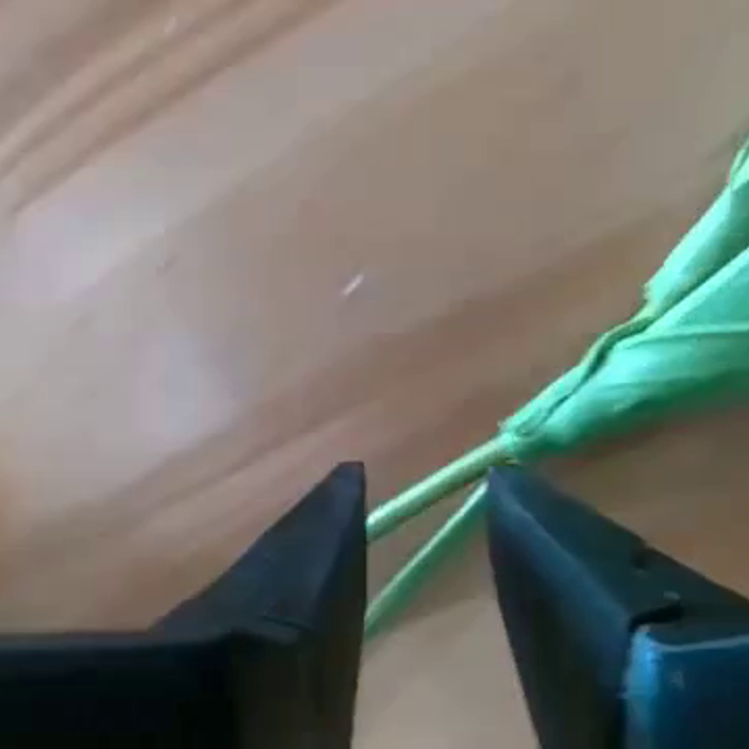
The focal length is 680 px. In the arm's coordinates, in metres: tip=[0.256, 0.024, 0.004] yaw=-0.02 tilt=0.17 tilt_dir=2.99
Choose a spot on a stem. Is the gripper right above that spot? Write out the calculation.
Stem: pixel (444, 541)
Going straight down, the gripper lands at: (449, 449)
Error right in the picture ≈ 0.000 m
Error up in the picture ≈ -0.020 m
Picture right, in the arm's axes = (cos(yaw), sin(yaw)) = (cos(-0.02), sin(-0.02)) = (1.000, -0.020)
Picture up, in the arm's axes = (-sin(yaw), cos(yaw)) = (0.020, 1.000)
Move = error right × picture right + error up × picture up = 0.000 × (1.000, -0.020) + (-0.020) × (0.020, 1.000) = (0.000, -0.020) m
Target = tip + move = (0.256, 0.024) + (0.000, -0.020) = (0.256, 0.004) m
Length of the move = √(0.000² + (-0.020)²) = 0.02000 m
Lined up (within 0.02 m)? 0.02000 ≥ 0.02, so no
